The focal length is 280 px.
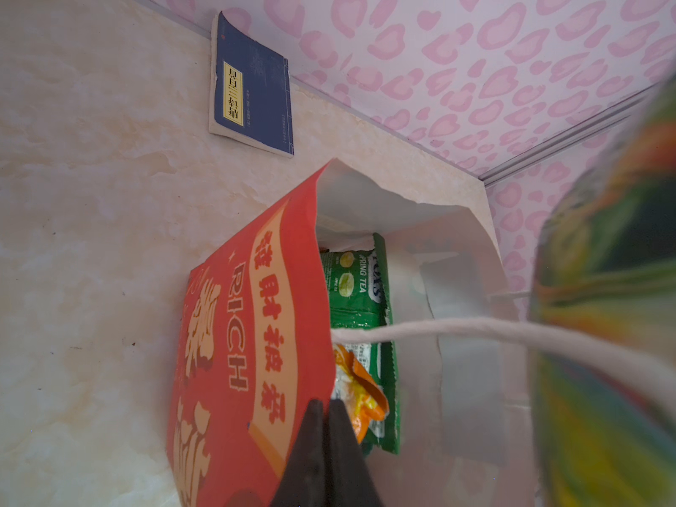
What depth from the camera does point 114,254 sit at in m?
0.28

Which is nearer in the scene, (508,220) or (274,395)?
(274,395)

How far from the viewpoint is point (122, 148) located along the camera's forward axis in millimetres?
313

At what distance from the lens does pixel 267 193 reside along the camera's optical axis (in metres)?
0.41

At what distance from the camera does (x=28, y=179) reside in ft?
0.84

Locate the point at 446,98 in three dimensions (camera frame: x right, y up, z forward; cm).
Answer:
(23.3, 31.3, 62.1)

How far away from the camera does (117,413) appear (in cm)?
25.4

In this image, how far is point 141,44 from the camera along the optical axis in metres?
0.36

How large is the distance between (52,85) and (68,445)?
0.34 meters

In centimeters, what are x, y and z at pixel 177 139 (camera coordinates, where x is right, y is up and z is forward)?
(-20.6, 13.6, 35.3)

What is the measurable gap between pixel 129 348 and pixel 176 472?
133 mm

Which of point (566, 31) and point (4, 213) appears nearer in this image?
point (4, 213)

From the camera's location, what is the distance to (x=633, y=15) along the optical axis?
49.9 centimetres

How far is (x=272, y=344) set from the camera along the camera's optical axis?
0.11 meters

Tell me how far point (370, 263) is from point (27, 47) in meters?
0.42

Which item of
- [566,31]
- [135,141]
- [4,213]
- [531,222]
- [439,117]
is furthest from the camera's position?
[531,222]

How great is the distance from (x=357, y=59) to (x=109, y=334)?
0.54 m
